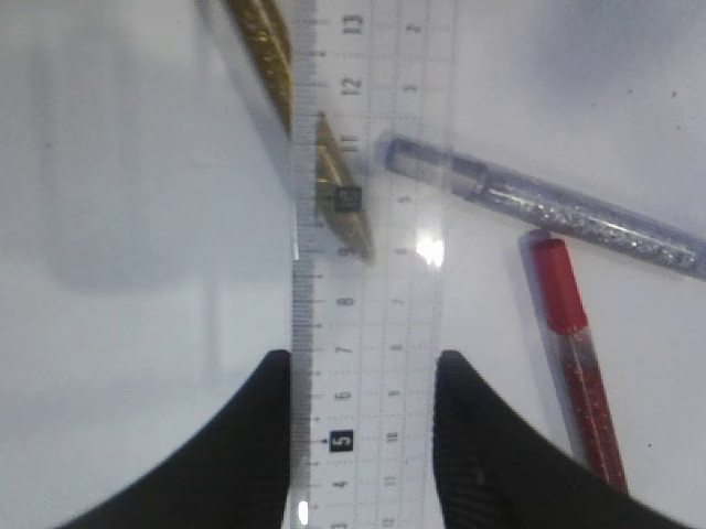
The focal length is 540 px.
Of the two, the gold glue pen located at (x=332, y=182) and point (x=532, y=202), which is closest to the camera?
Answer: the gold glue pen located at (x=332, y=182)
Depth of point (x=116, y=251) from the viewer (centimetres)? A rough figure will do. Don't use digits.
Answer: eighteen centimetres
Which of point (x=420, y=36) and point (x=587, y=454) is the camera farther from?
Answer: point (x=587, y=454)
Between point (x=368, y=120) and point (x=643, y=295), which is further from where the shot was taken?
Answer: point (x=643, y=295)
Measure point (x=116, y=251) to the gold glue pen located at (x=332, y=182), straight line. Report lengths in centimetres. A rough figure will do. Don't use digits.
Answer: eleven centimetres
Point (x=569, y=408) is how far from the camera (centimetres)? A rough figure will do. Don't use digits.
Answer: twenty-two centimetres
